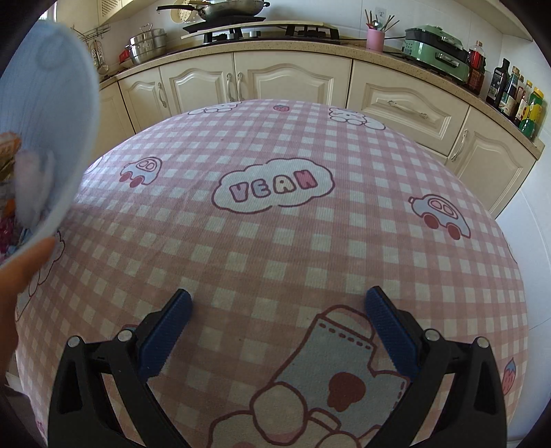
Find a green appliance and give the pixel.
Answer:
(437,45)

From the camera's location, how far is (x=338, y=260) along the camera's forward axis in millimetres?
124

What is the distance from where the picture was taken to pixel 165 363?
3.45 inches

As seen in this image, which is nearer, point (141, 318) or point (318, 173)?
point (141, 318)

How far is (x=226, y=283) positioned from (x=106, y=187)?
0.188 m

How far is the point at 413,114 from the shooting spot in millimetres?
492

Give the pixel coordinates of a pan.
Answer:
[220,10]

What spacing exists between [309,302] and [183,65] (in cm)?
95.1

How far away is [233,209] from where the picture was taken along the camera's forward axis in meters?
0.150

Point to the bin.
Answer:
(45,114)

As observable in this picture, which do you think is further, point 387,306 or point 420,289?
point 420,289

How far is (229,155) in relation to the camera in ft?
0.624

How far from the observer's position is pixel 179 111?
811 mm

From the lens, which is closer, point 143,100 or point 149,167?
point 149,167

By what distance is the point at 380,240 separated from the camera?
0.132m

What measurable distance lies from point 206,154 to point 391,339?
21.1cm

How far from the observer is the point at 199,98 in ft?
2.381

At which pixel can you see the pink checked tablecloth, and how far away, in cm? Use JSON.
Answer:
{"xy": [275, 241], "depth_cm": 13.4}

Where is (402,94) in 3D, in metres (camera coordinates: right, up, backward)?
(0.379, 0.414, -0.462)

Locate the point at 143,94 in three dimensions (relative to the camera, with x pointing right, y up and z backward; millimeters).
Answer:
(-691, 701, -764)

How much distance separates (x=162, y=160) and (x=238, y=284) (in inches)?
6.53
